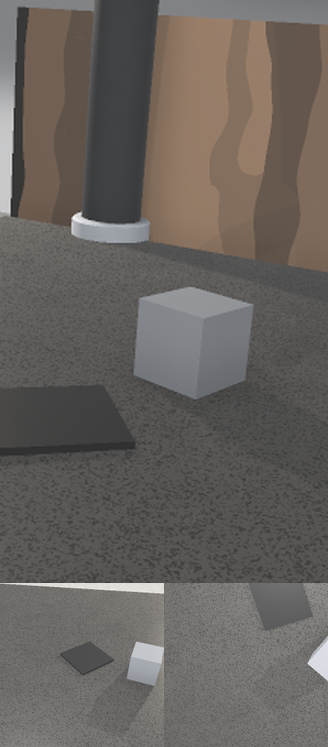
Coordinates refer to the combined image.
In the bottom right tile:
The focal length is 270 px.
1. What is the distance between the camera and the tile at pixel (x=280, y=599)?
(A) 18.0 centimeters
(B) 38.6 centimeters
B
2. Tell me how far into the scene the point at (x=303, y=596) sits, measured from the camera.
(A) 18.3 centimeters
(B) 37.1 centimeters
B
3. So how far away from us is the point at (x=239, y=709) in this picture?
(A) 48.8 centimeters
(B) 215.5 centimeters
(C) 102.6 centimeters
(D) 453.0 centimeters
A
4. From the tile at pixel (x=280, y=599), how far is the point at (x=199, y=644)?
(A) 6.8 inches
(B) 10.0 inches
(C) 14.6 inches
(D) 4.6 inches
A
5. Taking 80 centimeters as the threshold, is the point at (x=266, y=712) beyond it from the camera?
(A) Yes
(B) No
B
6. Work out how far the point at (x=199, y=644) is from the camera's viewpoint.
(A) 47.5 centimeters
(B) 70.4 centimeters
A
